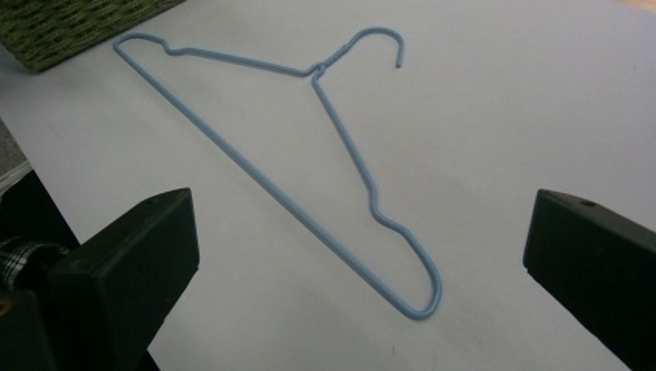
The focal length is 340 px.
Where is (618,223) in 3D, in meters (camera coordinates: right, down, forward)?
(0.062, 0.008, 0.072)

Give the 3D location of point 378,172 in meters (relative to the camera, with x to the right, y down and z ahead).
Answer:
(0.038, -0.009, 0.249)

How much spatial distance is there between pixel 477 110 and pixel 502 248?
0.387ft

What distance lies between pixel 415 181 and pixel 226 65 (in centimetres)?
21.1

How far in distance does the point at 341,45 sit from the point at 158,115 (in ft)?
0.594

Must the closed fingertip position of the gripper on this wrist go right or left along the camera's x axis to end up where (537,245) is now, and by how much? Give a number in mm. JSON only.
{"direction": "right", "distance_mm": 46}

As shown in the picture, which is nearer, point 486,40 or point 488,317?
point 488,317

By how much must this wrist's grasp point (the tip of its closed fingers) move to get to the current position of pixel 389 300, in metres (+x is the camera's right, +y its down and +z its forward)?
(0.028, 0.063, 0.089)

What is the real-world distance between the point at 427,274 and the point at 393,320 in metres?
0.036

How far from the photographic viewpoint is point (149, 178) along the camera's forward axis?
0.855ft

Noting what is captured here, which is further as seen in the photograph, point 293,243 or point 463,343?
point 293,243

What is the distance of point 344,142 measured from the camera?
0.871 ft

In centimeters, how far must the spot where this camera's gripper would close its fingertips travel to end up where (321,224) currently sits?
12.1

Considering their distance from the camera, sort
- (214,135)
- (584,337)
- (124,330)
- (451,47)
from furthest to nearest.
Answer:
(451,47) > (214,135) > (584,337) > (124,330)

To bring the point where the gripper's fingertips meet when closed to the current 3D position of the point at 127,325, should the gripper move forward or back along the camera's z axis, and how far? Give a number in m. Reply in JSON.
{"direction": "back", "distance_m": 0.050}

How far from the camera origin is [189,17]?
1.208 feet

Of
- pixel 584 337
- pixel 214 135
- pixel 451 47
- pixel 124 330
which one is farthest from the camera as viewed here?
pixel 451 47

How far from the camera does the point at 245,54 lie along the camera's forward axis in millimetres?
330

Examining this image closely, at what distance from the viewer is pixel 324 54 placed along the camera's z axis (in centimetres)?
32.1

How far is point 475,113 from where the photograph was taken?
27.2 centimetres

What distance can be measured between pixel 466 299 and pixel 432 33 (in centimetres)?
25.3

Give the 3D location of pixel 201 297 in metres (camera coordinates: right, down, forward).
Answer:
(-0.079, 0.071, 0.211)

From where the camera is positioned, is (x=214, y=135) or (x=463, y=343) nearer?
(x=463, y=343)

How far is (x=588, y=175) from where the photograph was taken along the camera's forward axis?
0.236 meters

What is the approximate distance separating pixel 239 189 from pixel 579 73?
30.2cm

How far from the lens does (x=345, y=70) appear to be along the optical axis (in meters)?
0.308

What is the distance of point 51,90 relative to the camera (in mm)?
320
